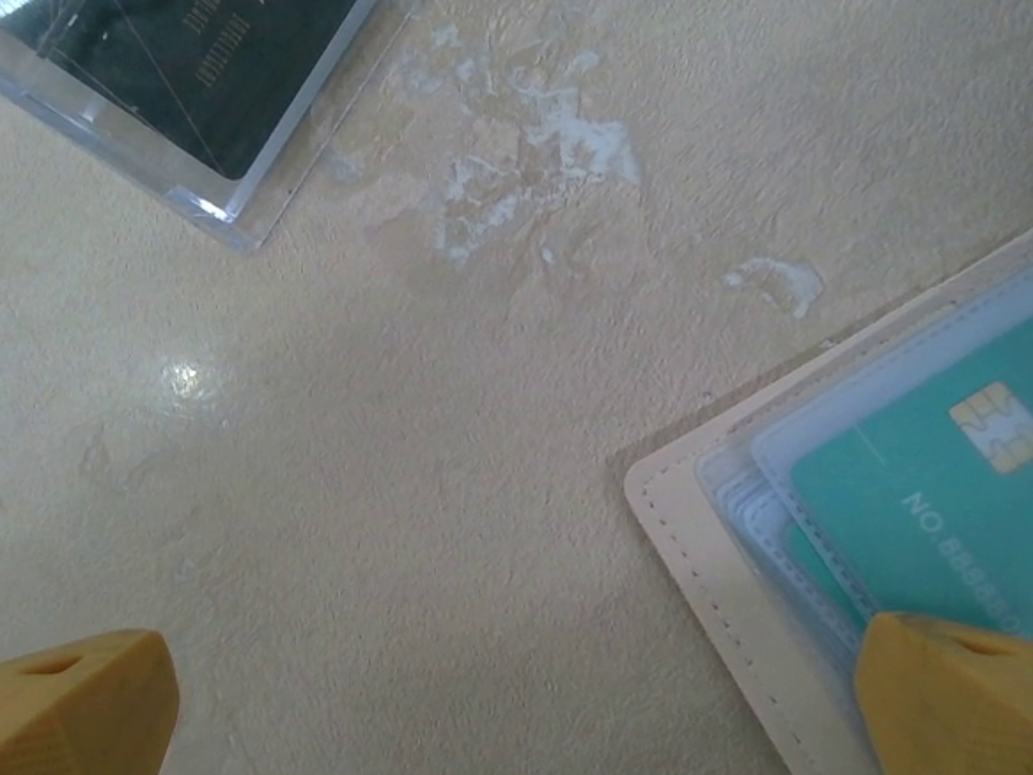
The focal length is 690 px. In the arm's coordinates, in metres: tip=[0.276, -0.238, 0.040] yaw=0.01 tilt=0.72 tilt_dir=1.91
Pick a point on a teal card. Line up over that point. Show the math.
Teal card: at (945, 497)
Going straight down, the gripper lands at: (548, 632)
Offset right in the image ≈ 0.059 m
Offset up in the image ≈ 0.020 m
Image right, in the arm's axes = (cos(yaw), sin(yaw)) = (cos(0.01), sin(0.01)) = (1.000, 0.010)
Image up, in the arm's axes = (-sin(yaw), cos(yaw)) = (-0.010, 1.000)
Move = offset right × image right + offset up × image up = 0.059 × (1.000, 0.010) + 0.020 × (-0.010, 1.000) = (0.059, 0.021) m
Goal = tip + move = (0.276, -0.238) + (0.059, 0.021) = (0.335, -0.217) m
Length of the move = √(0.059² + 0.021²) = 0.063 m
Lined up before moving (within 0.02 m)? 0.063 ≥ 0.02, so no
